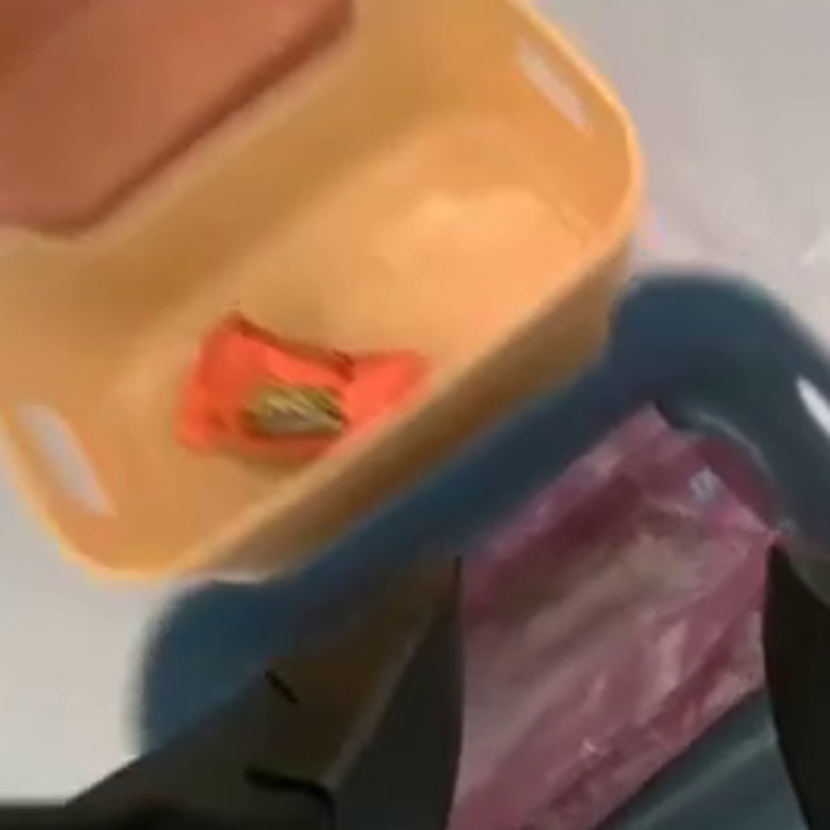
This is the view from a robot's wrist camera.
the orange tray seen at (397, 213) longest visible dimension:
15.6 cm
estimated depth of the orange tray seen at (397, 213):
28.9 cm
